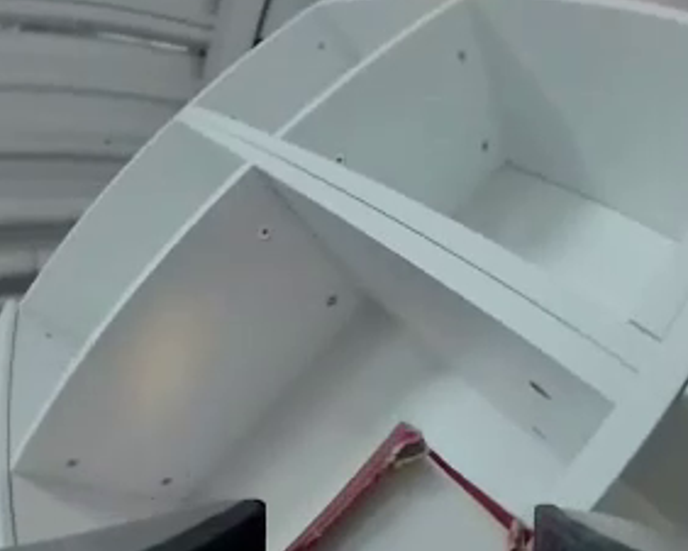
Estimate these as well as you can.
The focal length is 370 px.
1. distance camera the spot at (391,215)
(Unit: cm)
20.8 centimeters
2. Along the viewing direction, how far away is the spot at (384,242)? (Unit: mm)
199 millimeters
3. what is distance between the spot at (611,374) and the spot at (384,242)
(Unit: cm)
12.8 centimeters
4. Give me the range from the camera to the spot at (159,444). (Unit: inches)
15.5 inches
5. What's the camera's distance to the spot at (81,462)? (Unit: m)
0.337 meters
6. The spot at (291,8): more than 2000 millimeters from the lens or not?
no
